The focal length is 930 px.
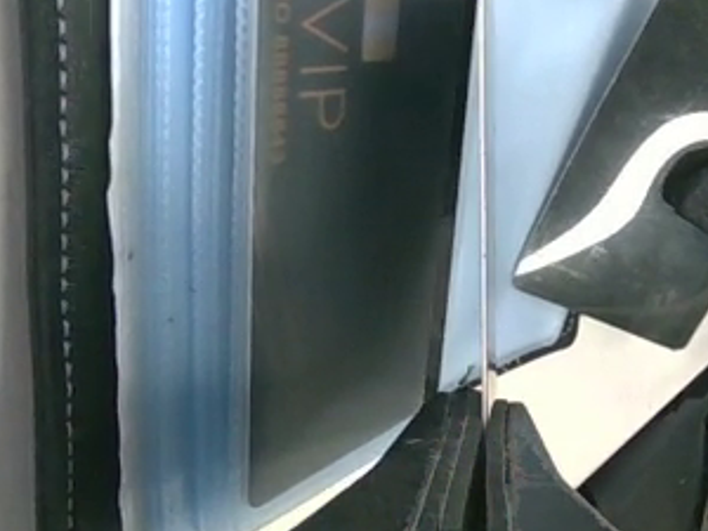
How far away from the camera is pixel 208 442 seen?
0.157m

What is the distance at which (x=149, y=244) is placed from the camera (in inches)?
5.44

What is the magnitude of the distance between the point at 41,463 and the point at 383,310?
2.61 inches

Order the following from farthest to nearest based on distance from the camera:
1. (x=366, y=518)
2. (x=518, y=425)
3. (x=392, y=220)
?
(x=392, y=220), (x=518, y=425), (x=366, y=518)

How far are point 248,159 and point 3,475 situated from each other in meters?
0.057

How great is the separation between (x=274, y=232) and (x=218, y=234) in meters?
0.010

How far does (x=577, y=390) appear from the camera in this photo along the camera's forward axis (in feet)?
0.894

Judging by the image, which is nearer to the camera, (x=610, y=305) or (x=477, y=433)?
(x=477, y=433)

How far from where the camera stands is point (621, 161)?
213mm

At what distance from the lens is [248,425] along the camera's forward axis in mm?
162

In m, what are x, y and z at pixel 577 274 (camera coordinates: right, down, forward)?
(0.055, 0.002, 0.222)

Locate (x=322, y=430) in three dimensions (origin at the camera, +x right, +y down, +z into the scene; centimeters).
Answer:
(-0.6, 3.1, 17.6)

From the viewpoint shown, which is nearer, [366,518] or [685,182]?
[366,518]

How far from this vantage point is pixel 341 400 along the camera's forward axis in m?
0.177

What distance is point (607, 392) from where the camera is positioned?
29.2 centimetres

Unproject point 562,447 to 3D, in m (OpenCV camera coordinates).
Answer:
(0.064, 0.056, 0.278)

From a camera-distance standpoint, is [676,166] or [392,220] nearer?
[392,220]

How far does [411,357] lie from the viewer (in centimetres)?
19.0

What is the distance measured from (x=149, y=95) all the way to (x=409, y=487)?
65 millimetres

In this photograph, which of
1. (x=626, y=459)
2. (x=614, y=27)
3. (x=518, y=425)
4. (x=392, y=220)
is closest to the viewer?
(x=518, y=425)

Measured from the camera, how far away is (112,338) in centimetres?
13.9

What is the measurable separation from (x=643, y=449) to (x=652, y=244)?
138mm

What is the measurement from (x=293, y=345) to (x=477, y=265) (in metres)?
0.054
